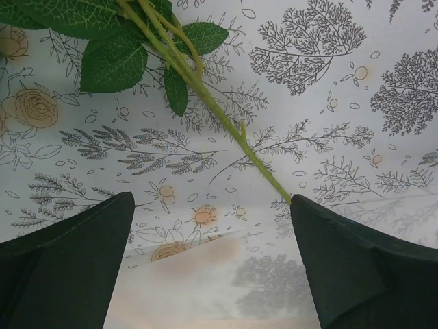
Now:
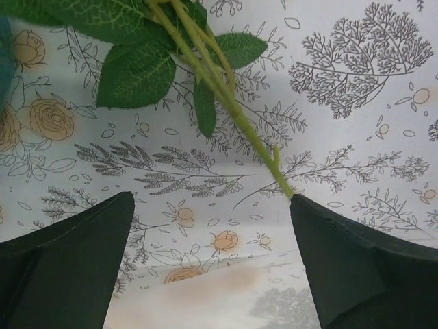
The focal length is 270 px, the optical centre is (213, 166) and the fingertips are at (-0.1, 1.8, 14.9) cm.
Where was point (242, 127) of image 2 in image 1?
[210, 107]
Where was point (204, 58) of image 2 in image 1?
[171, 47]
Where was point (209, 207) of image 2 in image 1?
[187, 183]
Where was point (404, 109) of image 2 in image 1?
[348, 85]
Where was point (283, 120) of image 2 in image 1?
[248, 99]
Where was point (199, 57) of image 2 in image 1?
[167, 46]
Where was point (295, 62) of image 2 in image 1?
[253, 46]
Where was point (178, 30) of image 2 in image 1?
[146, 24]
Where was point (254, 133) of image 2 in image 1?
[222, 112]
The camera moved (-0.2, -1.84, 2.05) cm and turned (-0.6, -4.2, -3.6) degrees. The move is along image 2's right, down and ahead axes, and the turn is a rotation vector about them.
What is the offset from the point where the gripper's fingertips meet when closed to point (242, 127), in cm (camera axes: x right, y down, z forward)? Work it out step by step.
Match in image 1: (210, 107)
Lens distortion: small
Without the rotation = (210, 107) rotated by (0.6, 4.2, 3.6) degrees = (234, 104)
Disparity in y = 104 − 127 = -23 px
Pixels from centre = 104 − 166 = -62 px
Depth = (focal length × move down − pixels from centre × move ahead) / disparity = (270 × (-1.84) − (-62) × 2.05) / (-23) = (-496.8 − (-127.1)) / (-23) = -369.7 / (-23) = 16.1 cm
Right of the camera = (x − centre x) × depth / focal length = (242 − 213) × 16.1 / 270 = 1.7 cm
Down from the camera = (y − centre y) × depth / focal length = (127 − 166) × 16.1 / 270 = -2.3 cm
From the fingertips = (right, down, depth) − fingertips = (1.7, -2.3, 16.1) − (-0.1, 1.8, 14.9) = (1.8, -4.1, 1.2) cm
Between the fingers? no
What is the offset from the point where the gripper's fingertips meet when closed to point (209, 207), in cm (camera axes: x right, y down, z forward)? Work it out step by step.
Match in image 1: (187, 183)
Lens distortion: small
Without the rotation = (187, 183) rotated by (0.6, 4.2, 3.6) degrees = (206, 179)
Disparity in y = 179 − 207 = -28 px
Pixels from centre = 179 − 166 = 13 px
Depth = (focal length × move down − pixels from centre × move ahead) / disparity = (270 × (-1.84) − 13 × 2.05) / (-28) = (-496.8 − 26.65) / (-28) = -523.45 / (-28) = 18.7 cm
Right of the camera = (x − centre x) × depth / focal length = (209 − 213) × 18.7 / 270 = -0.3 cm
Down from the camera = (y − centre y) × depth / focal length = (207 − 166) × 18.7 / 270 = 2.8 cm
From the fingertips = (right, down, depth) − fingertips = (-0.3, 2.8, 18.7) − (-0.1, 1.8, 14.9) = (-0.2, 1.0, 3.8) cm
Between the fingers? no
